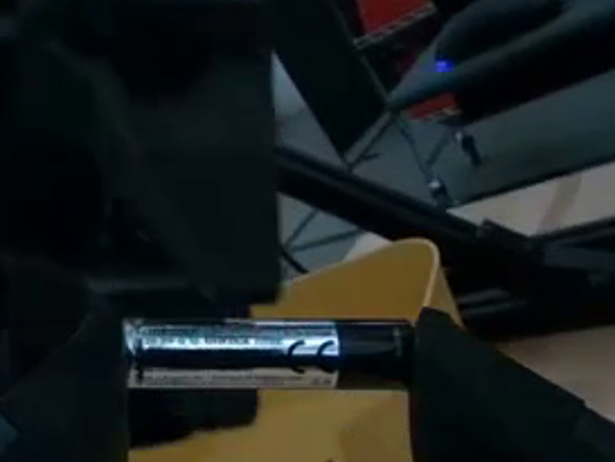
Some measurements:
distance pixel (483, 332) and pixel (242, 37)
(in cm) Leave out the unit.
30.8
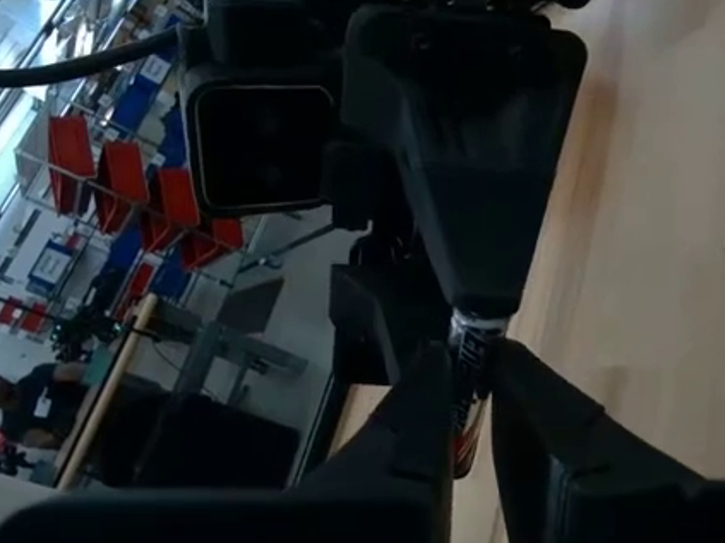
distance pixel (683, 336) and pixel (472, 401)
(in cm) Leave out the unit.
22.5
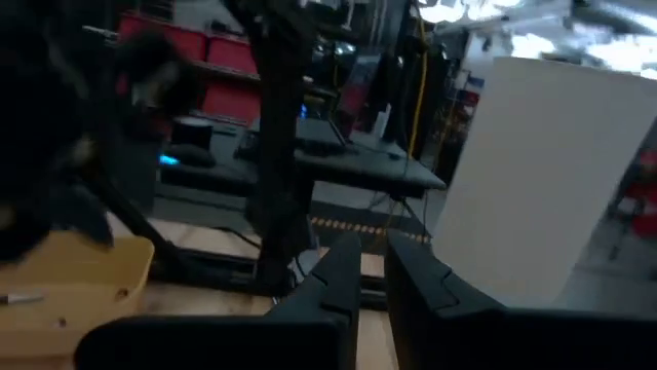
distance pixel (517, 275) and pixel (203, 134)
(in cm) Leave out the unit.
79.0
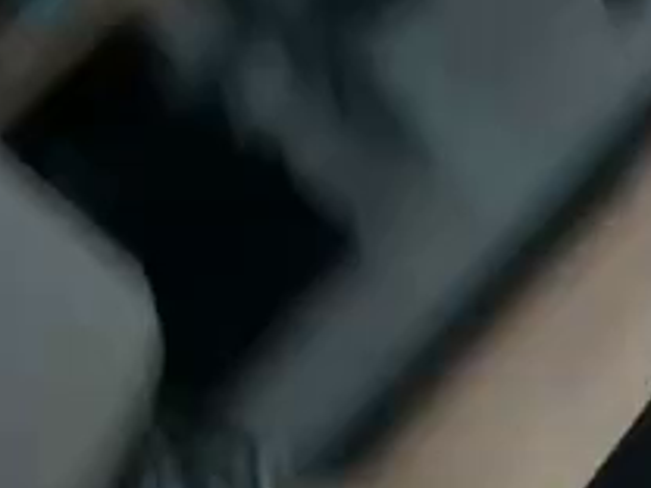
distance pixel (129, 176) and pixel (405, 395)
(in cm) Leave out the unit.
196.3
